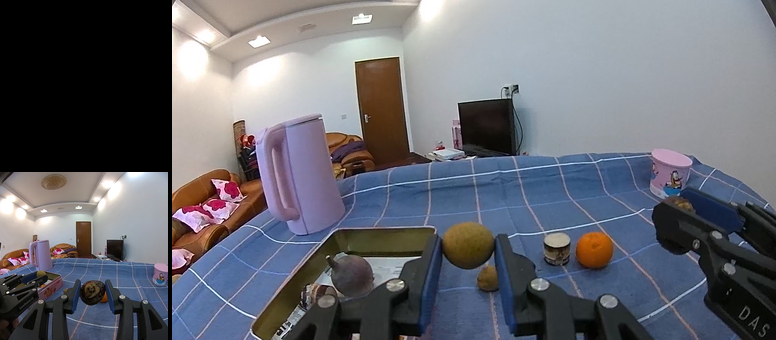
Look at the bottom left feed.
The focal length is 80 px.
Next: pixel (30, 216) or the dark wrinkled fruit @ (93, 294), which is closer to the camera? dark wrinkled fruit @ (93, 294)
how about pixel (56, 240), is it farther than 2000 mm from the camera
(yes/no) yes
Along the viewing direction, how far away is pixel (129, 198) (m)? 1.131
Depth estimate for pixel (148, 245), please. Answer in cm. 91.3
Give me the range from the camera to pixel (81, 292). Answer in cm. 10.5
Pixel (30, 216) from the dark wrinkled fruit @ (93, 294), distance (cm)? 500.7
